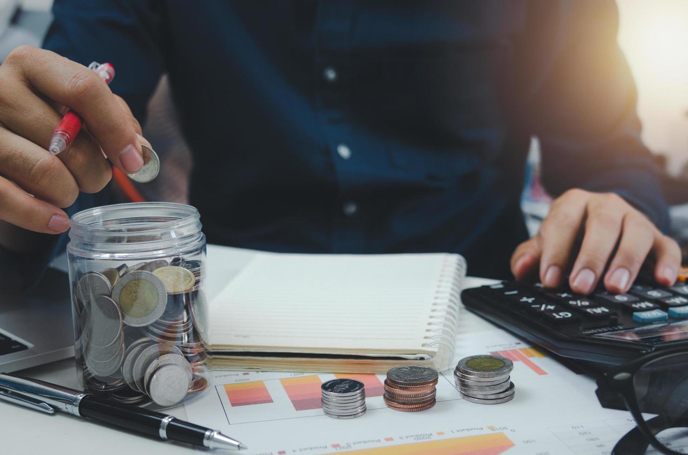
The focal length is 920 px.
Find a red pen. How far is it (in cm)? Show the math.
Position in the image: (73, 118)
Opposite edges: (51, 154), (109, 63)
Span in pixels = √((109 - 51)² + (154 - 63)²) = 108 px
Real span ≈ 5.1 cm
Depth = focal length × real span / span in pixels = 920 × 5.1 / 108 = 43.4 cm
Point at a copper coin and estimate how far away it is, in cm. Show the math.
Position in the image: (409, 408)
Opposite edges: (387, 407), (434, 405)
Span in pixels = √((434 - 387)² + (407 - 405)²) = 47 px
Real span ≈ 2.2 cm
Depth = focal length × real span / span in pixels = 920 × 2.2 / 47 = 43.1 cm
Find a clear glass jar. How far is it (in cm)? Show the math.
Position in the image: (141, 303)
Opposite edges: (130, 204), (151, 406)
Span in pixels = √((151 - 130)² + (406 - 204)²) = 203 px
Real span ≈ 9.5 cm
Depth = focal length × real span / span in pixels = 920 × 9.5 / 203 = 43.1 cm
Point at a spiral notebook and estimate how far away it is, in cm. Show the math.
Position in the image: (338, 312)
Opposite edges: (212, 322), (457, 304)
Span in pixels = √((457 - 212)² + (322 - 304)²) = 246 px
Real span ≈ 14.0 cm
Depth = focal length × real span / span in pixels = 920 × 14.0 / 246 = 52.4 cm
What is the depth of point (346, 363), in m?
0.472
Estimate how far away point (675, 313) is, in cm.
49.5
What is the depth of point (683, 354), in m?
0.404
